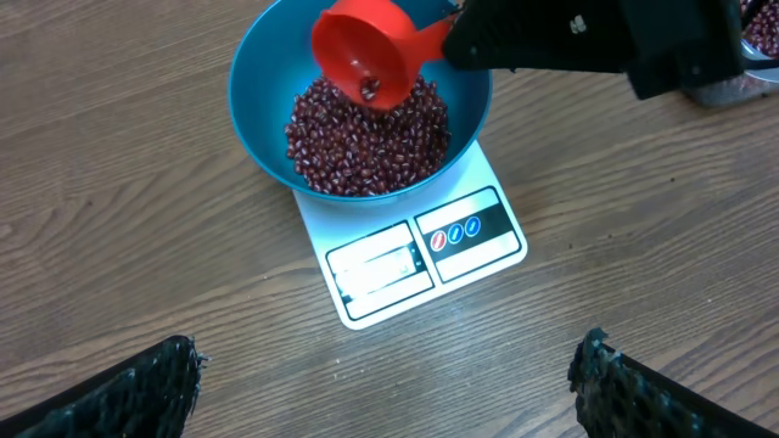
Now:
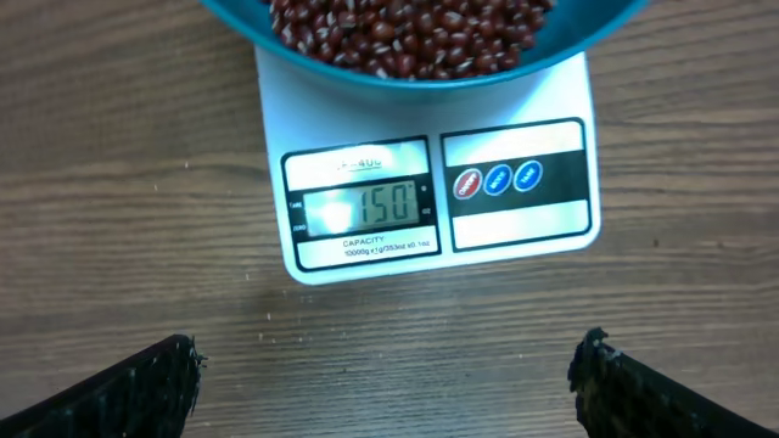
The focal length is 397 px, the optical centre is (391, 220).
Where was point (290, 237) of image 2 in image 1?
[340, 301]
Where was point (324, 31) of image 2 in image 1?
[336, 180]
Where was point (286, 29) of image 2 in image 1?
[316, 184]
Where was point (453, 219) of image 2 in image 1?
[436, 264]
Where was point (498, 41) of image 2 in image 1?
[427, 161]
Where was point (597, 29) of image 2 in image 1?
[462, 149]
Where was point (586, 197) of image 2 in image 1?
[511, 229]
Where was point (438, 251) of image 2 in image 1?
[433, 285]
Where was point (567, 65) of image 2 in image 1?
[474, 158]
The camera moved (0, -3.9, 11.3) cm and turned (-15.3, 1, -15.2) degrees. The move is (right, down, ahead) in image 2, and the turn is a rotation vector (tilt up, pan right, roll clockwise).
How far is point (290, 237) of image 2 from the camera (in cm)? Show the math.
Match in image 1: (340, 301)
Lens distortion: small
Corrected for the turn = (340, 301) rotated by (15.3, -1, 15.2) degrees = (328, 178)
Parallax in y = 178 − 237 = -59 px
Pixels from centre = 178 − 220 = -42 px
Depth = (focal length × move down − pixels from centre × move ahead) ÷ parallax = (397 × (-3.9) − (-42) × 11.3) ÷ (-59) = (-1548.3 − (-474.6)) ÷ (-59) = -1073.7 ÷ (-59) = 18.2 cm
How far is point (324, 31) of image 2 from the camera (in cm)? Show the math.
Match in image 1: (336, 180)
Lens distortion: small
Corrected for the turn = (336, 180) rotated by (15.3, -1, 15.2) degrees = (353, 53)
Parallax in x = 353 − 324 = 29 px
Pixels from centre = 353 − 391 = -38 px
Depth = (focal length × move right − pixels from centre × move ahead) ÷ parallax = (397 × 0 − (-38) × 11.3) ÷ 29 = (0 − (-429.4)) ÷ 29 = 429.4 ÷ 29 = 14.8 cm
